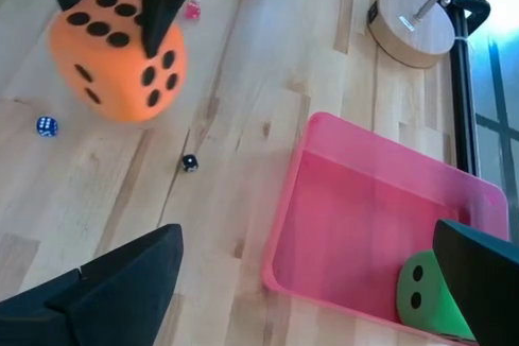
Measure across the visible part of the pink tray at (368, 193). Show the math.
Physical span ≈ 18.9 cm
Edges: (365, 317), (417, 152)
Span in the image = √((417 − 365)² + (317 − 152)²) = 173 px
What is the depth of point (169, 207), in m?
0.34
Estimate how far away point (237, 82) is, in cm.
42.5
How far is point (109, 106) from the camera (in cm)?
29.0
